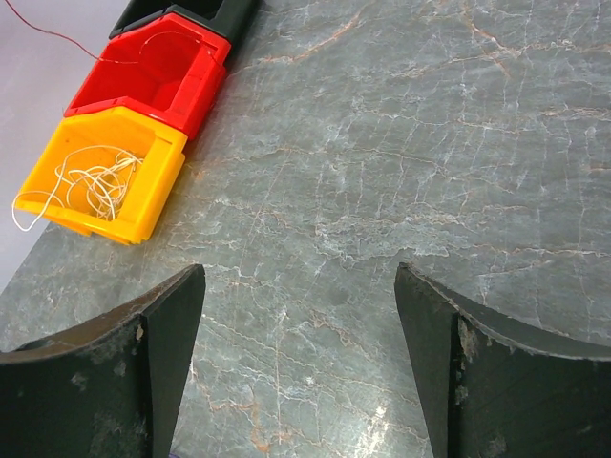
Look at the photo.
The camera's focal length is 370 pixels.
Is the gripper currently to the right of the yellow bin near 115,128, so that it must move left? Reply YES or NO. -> YES
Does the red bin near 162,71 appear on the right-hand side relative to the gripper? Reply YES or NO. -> NO
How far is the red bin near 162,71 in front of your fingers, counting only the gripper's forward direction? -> 38.7 centimeters
